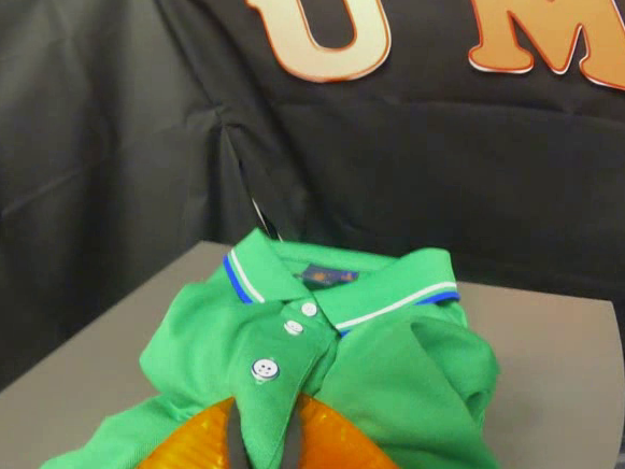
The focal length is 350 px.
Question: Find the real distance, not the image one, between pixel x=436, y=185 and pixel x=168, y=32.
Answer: 857 mm

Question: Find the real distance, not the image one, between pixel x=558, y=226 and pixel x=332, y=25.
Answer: 699 mm

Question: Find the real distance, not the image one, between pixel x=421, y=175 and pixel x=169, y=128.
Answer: 636 mm

